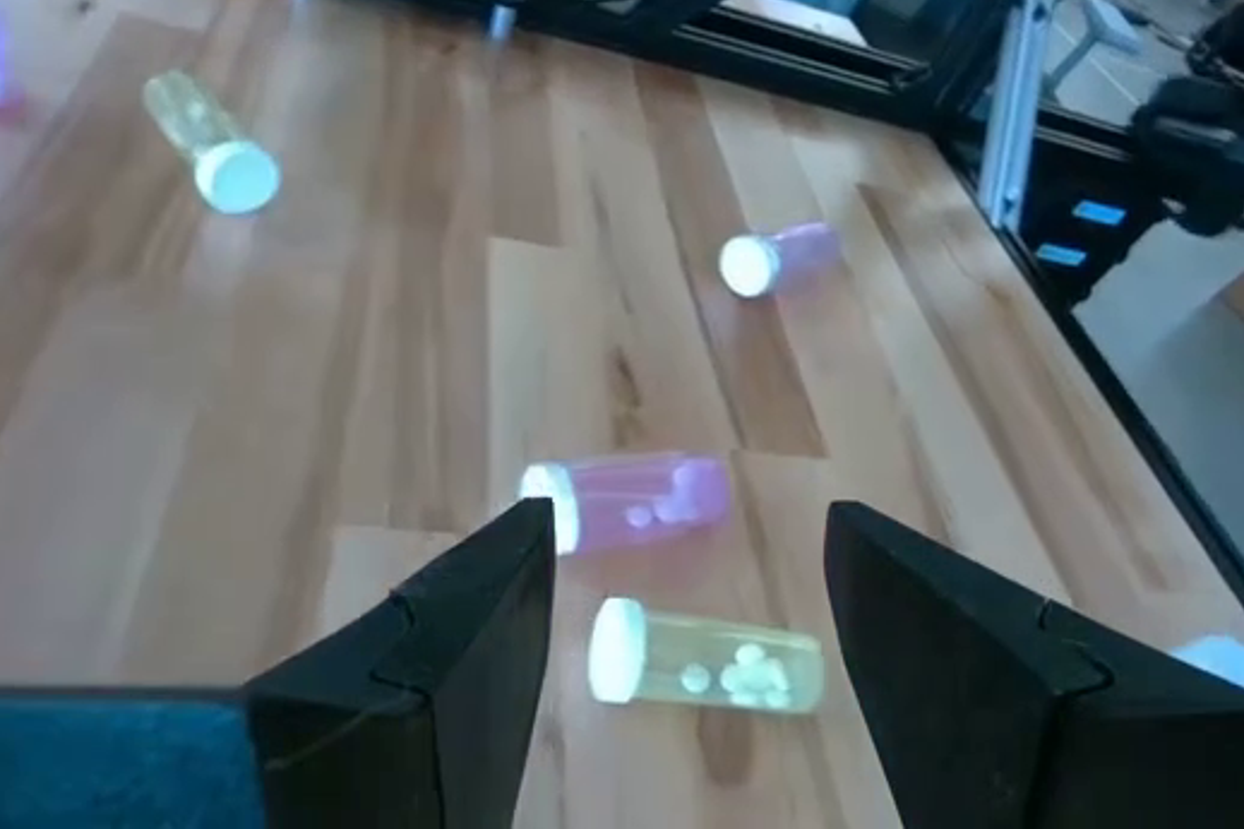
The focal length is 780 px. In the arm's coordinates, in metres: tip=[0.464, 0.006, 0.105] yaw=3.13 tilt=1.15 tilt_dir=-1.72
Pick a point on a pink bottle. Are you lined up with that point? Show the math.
Pink bottle: pixel (637, 501)
Where the gripper would land if lowered vertically: (540, 797)
Gap right in the image ≈ 0.018 m
Gap up in the image ≈ 0.078 m
Image right, in the arm's axes = (cos(yaw), sin(yaw)) = (cos(3.13), sin(3.13)) = (-1.000, 0.012)
Image up, in the arm's axes = (-sin(yaw), cos(yaw)) = (-0.012, -1.000)
Move = gap right · image right + gap up · image up = 0.018 · (-1.000, 0.012) + 0.078 · (-0.012, -1.000) = (-0.019, -0.078) m
New position = tip + move = (0.464, 0.006) + (-0.019, -0.078) = (0.445, -0.072) m
Length of the move = √((-0.019)² + (-0.078)²) = 0.080 m
Lined up (within 0.02 m)? 0.080 ≥ 0.02, so no
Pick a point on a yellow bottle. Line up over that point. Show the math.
Yellow bottle: pixel (236, 171)
Where the gripper would land if lowered vertically: (540, 797)
Gap right in the image ≈ -0.132 m
Gap up in the image ≈ 0.189 m
Image right, in the arm's axes = (cos(yaw), sin(yaw)) = (cos(3.13), sin(3.13)) = (-1.000, 0.012)
Image up, in the arm's axes = (-sin(yaw), cos(yaw)) = (-0.012, -1.000)
Move = gap right · image right + gap up · image up = -0.132 · (-1.000, 0.012) + 0.189 · (-0.012, -1.000) = (0.130, -0.191) m
New position = tip + move = (0.464, 0.006) + (0.130, -0.191) = (0.594, -0.185) m
Length of the move = √(0.130² + (-0.191)²) = 0.231 m
Lined up already (within 0.02 m)? 0.231 ≥ 0.02, so no
